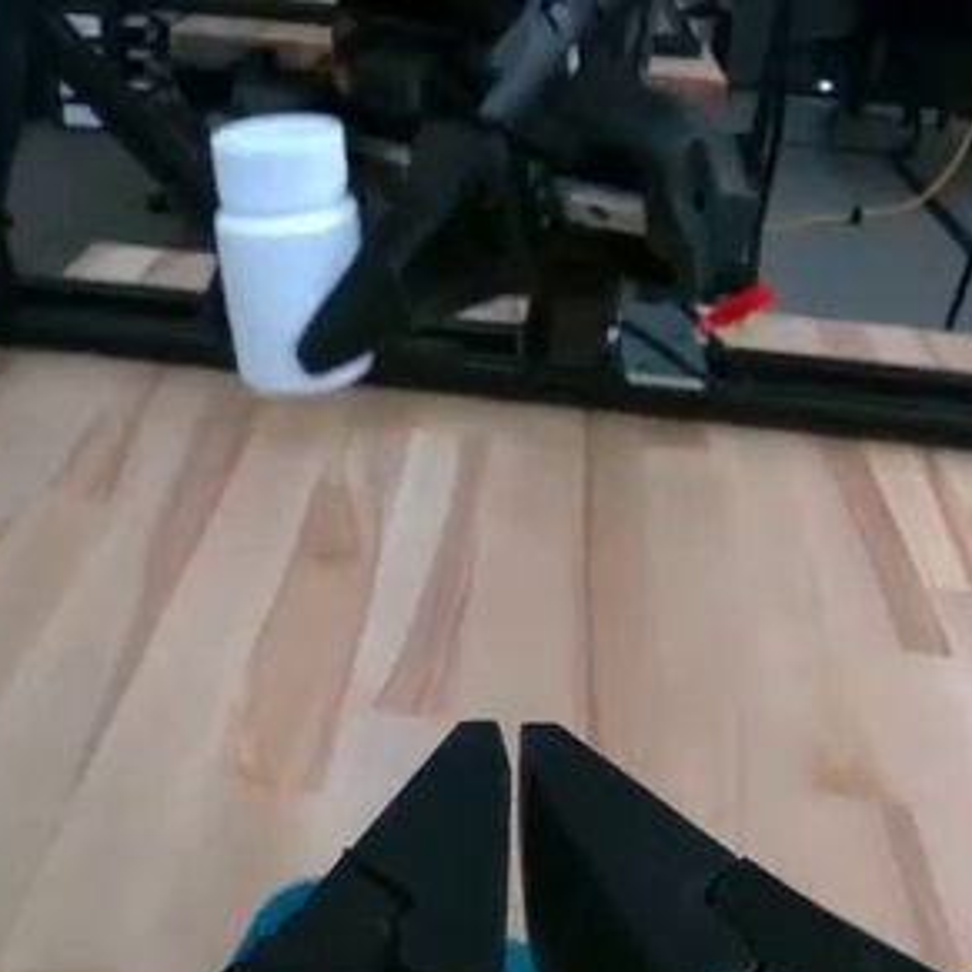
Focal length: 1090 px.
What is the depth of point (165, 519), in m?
0.530
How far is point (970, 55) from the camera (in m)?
4.088
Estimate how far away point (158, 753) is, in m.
0.407
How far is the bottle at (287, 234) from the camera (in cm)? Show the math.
Actual size ≈ 7.5 cm
Endpoints: (279, 114), (299, 391)
Apparent size = sqrt((299 - 279)^2 + (391 - 114)^2) = 278 px
Depth = focal length * actual size / apparent size = 1090 * 7.5 / 278 = 29.4 cm
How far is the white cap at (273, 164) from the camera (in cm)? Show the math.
Actual size ≈ 3.6 cm
Endpoints: (213, 172), (346, 155)
Apparent size = sqrt((346 - 213)^2 + (172 - 155)^2) = 134 px
Depth = focal length * actual size / apparent size = 1090 * 3.6 / 134 = 29.3 cm
